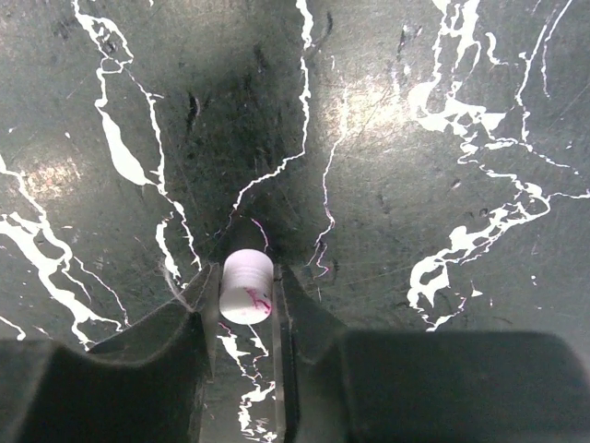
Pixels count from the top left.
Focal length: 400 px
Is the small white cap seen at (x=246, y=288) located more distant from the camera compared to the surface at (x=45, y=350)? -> yes
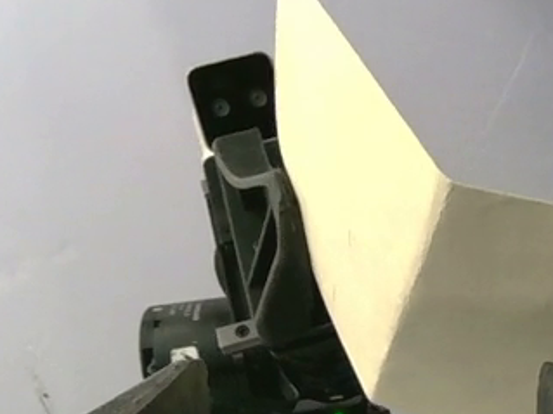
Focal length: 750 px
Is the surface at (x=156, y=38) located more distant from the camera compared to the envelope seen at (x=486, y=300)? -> yes
